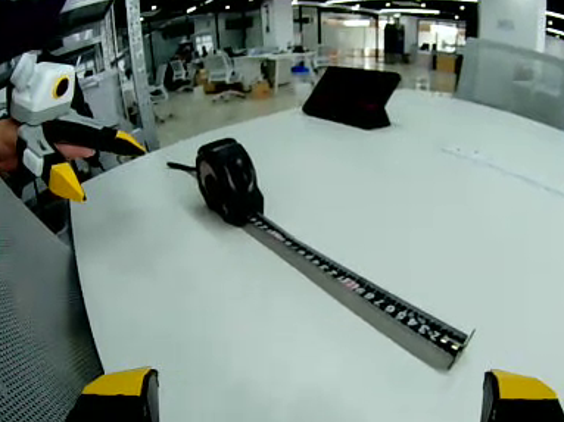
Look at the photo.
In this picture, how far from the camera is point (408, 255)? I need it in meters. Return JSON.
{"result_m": 0.268}
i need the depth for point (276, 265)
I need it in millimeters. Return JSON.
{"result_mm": 276}
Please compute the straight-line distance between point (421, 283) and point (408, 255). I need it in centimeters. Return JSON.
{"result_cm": 3.8}
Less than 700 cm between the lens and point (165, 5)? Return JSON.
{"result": true}
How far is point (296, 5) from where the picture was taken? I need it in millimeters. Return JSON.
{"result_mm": 4954}
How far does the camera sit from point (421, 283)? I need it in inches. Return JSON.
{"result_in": 9.3}
